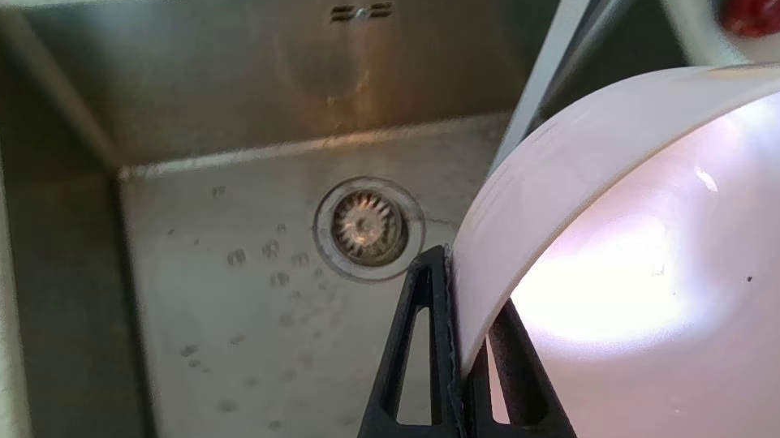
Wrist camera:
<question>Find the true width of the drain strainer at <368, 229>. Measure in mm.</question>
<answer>117 mm</answer>
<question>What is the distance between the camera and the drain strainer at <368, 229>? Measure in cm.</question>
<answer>56.5 cm</answer>
